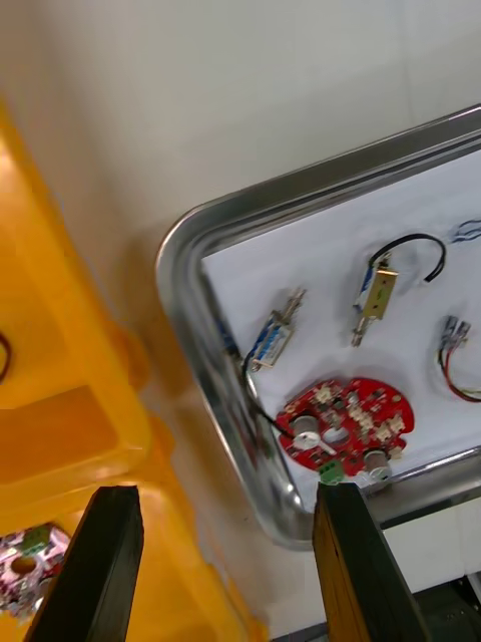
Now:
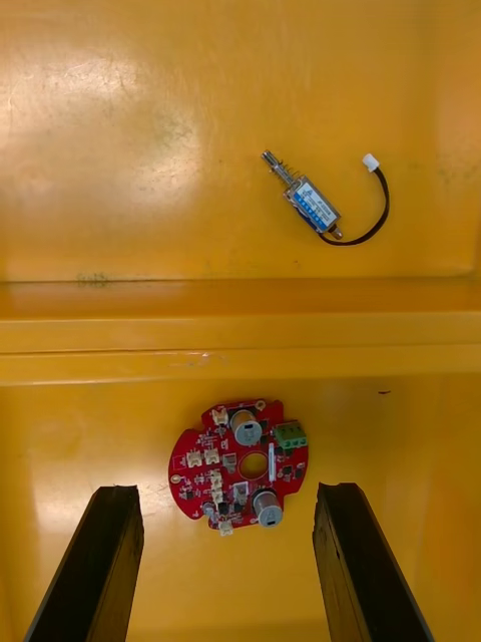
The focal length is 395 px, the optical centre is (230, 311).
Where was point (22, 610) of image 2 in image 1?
out of view
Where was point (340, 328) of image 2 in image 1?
out of view
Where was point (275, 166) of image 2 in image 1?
out of view
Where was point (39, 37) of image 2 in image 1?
out of view
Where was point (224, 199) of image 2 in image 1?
out of view
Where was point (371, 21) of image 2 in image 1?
out of view
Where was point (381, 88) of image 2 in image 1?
out of view
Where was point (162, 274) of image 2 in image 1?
out of view
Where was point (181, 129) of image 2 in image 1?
out of view
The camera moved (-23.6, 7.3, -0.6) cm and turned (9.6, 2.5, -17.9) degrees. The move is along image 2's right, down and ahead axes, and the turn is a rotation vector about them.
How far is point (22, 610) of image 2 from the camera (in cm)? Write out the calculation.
In image 1: out of view, so can't triangulate
Estimated depth ≈ 28.2 cm
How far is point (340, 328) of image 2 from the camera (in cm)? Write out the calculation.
In image 1: out of view, so can't triangulate
Estimated depth ≈ 17.4 cm
